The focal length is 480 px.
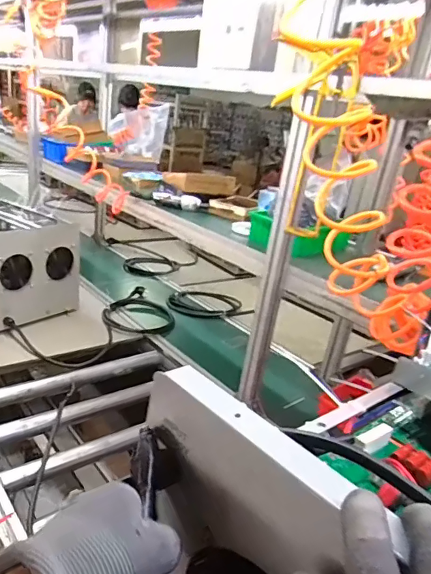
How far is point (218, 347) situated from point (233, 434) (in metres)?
1.292

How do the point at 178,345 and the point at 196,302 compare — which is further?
the point at 196,302

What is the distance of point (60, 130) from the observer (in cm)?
210.3

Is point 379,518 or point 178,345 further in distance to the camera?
point 178,345

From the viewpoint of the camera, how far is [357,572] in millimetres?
199

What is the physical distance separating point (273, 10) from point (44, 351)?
100.1 cm

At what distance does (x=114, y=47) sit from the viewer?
2.315 m

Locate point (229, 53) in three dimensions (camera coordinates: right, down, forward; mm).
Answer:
(27, -525, 1142)

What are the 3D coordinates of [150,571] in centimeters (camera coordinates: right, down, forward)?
(-3.6, 15.8, 24.8)

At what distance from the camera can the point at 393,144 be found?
127.7 cm

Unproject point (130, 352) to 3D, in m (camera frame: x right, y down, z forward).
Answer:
(-0.276, 0.213, 1.510)

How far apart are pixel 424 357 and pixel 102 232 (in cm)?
227.0

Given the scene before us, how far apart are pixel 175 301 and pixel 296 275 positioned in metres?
0.849

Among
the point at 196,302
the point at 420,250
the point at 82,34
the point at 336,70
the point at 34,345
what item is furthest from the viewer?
the point at 82,34

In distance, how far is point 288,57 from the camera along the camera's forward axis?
98.6cm

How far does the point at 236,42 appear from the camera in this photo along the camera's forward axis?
1122 mm

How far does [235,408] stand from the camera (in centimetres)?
31.3

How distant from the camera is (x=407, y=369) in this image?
1.540 feet

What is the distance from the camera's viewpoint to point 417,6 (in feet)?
4.333

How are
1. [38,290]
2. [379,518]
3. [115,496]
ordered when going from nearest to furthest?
[379,518] → [115,496] → [38,290]

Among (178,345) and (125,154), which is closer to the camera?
(178,345)

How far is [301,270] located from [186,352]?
59.0cm

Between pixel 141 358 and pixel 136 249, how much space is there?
114.5 centimetres
